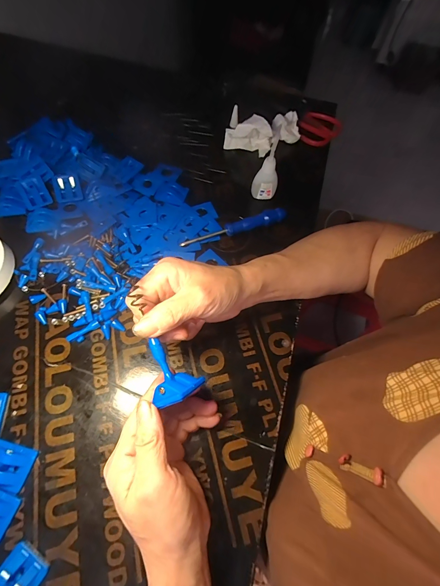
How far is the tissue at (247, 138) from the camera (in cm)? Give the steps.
Opposite edges: (224, 136), (272, 136)
Real size parallel to the image plane ≈ 7.5 cm
Apparent size = 272 − 224 = 48 px
Focal length ≈ 280 px
Depth = focal length × real size / apparent size = 280 × 7.5 / 48 = 43.8 cm
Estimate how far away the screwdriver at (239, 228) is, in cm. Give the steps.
Opposite edges: (183, 247), (285, 211)
Real size parallel to the image plane ≈ 14.9 cm
Apparent size = √((285 − 183)² + (247 − 211)²) = 108 px
Depth = focal length × real size / apparent size = 280 × 14.9 / 108 = 38.6 cm
